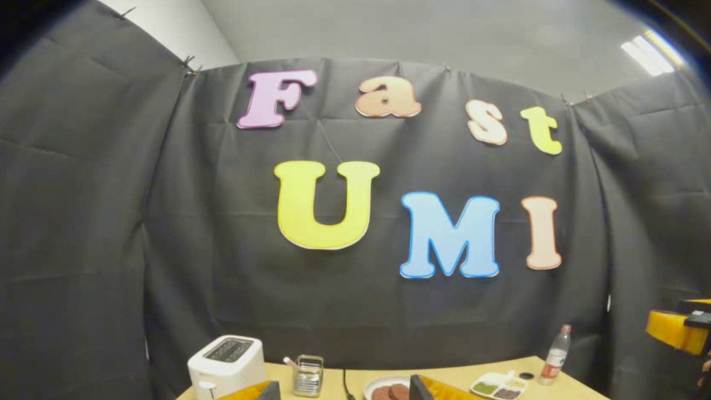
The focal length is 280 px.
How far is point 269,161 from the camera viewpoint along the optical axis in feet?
3.048

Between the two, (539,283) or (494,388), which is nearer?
(494,388)

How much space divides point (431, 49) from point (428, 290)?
199.8cm

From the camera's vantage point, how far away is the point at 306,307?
80.2 cm

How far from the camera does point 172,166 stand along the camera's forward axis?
89.7 centimetres

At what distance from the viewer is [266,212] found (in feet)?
2.874

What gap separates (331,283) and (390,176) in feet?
1.505

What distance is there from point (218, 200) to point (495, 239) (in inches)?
40.00

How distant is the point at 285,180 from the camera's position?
35.79 inches

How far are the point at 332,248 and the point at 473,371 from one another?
0.712 metres

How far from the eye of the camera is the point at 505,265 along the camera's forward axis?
35.02 inches

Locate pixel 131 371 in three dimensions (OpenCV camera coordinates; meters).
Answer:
(-0.748, 0.584, 0.483)

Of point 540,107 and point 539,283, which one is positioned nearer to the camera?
point 539,283

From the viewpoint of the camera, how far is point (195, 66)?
1.205 metres

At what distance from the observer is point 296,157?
939 millimetres

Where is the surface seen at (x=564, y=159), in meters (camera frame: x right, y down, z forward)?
(1.025, -0.293, 1.048)

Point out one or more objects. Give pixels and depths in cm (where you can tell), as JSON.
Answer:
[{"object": "white toaster", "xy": [226, 367], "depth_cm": 41.3}, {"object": "divided tray", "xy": [500, 386], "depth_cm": 55.6}, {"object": "small wire basket", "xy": [309, 375]}, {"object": "bottle", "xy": [554, 356], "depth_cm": 56.3}]

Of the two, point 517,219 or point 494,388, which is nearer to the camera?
point 494,388
